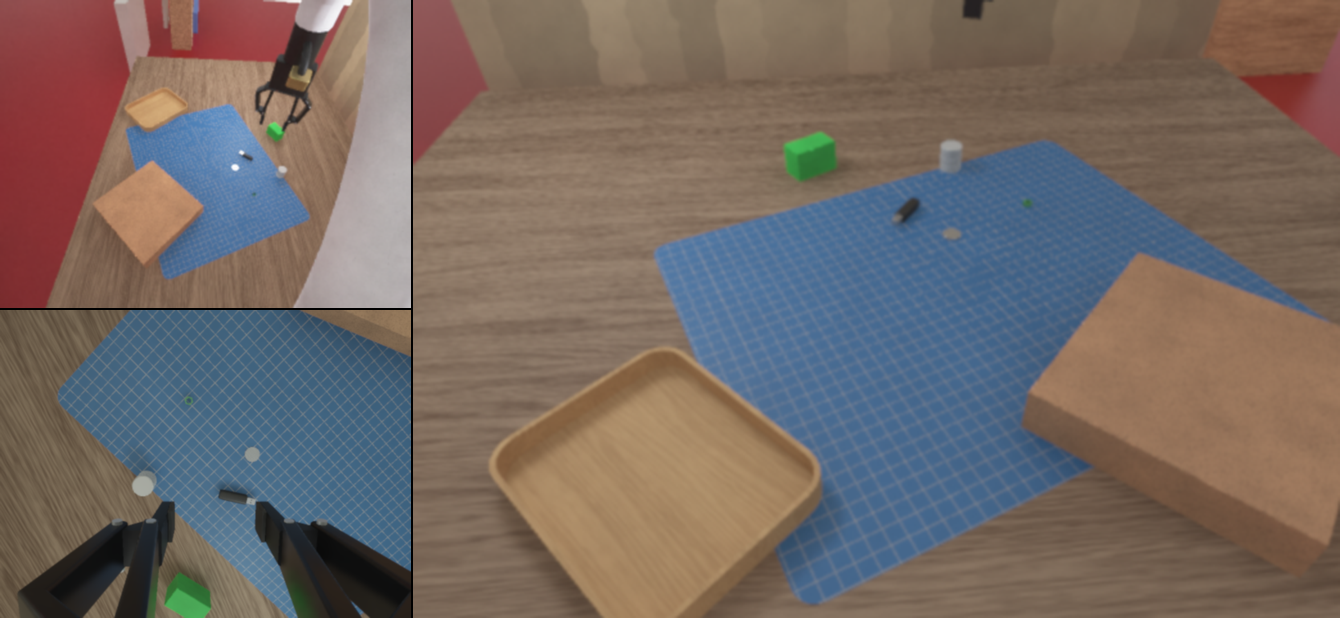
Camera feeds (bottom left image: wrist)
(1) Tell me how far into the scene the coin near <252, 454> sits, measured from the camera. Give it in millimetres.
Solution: 380
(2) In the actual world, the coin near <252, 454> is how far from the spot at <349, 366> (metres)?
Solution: 0.166
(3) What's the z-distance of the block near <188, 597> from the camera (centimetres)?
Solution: 37.7
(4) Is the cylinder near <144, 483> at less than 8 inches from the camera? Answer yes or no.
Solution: No.
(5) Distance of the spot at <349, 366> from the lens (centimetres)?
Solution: 36.4
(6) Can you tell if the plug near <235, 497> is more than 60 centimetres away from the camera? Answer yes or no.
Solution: No.
